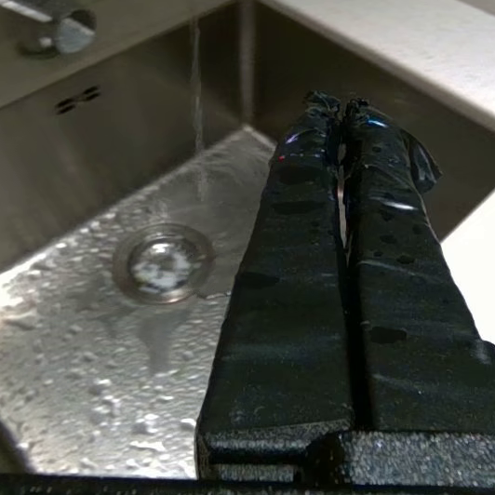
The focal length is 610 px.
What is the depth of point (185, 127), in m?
0.786
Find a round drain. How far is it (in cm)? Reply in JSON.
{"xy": [166, 253], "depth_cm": 72.0}
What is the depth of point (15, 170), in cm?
63.1
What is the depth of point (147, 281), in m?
0.694
